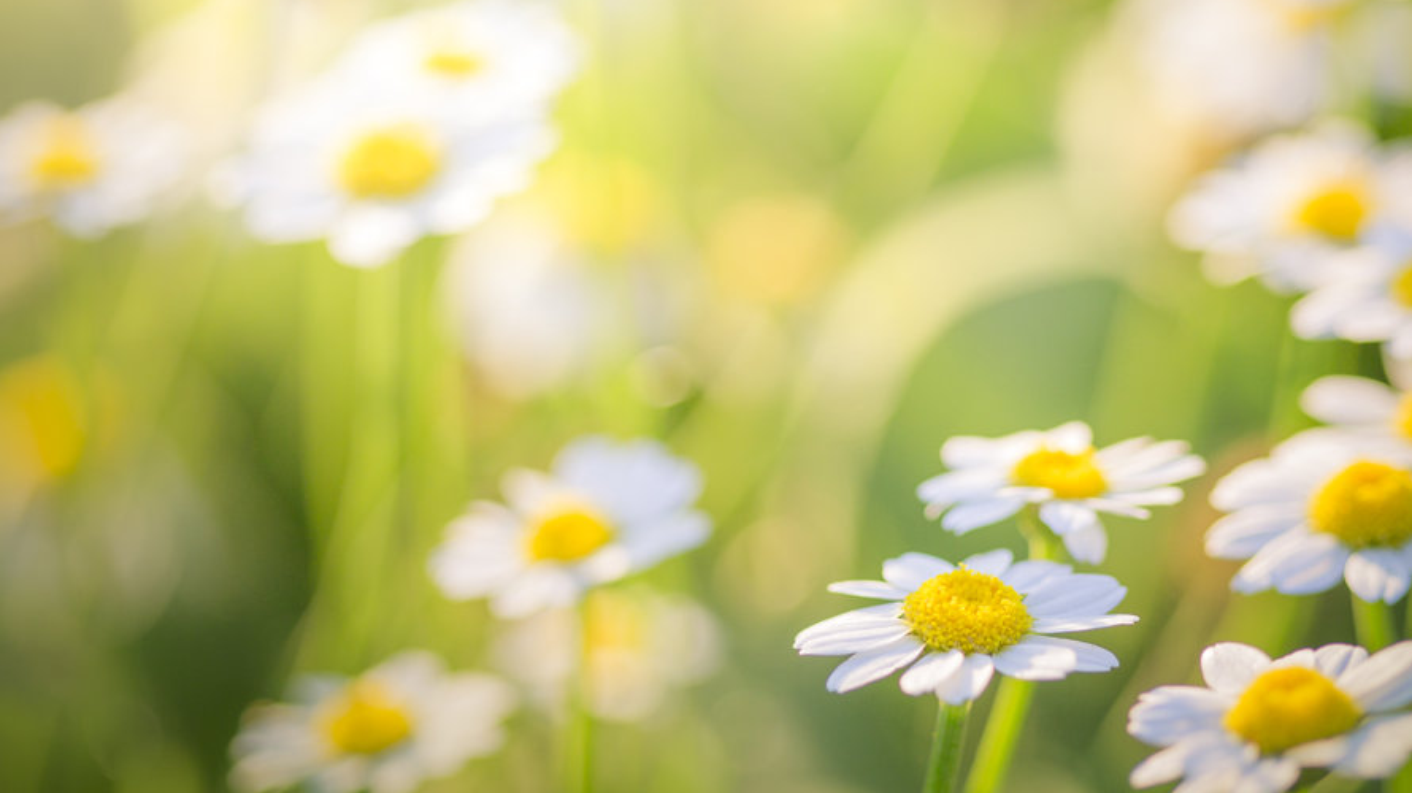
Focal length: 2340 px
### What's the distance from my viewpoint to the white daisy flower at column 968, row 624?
about 14.6 cm

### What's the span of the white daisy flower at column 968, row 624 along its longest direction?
about 2.2 cm

